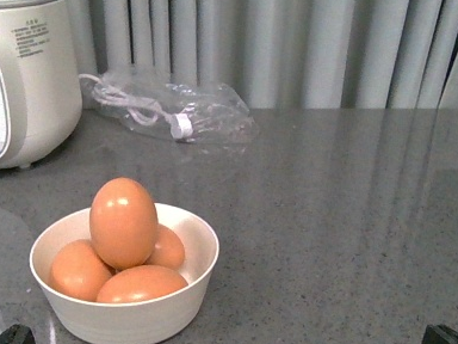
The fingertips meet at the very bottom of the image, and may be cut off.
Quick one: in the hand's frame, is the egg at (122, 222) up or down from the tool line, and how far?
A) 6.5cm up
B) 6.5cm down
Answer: B
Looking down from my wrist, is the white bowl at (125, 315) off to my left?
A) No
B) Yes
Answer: B
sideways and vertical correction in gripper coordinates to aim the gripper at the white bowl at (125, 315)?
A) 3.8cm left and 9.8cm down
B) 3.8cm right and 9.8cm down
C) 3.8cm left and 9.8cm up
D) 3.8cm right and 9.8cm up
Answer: A
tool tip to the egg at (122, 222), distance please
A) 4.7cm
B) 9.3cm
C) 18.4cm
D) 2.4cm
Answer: C
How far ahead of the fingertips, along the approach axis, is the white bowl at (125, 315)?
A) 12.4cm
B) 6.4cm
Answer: A
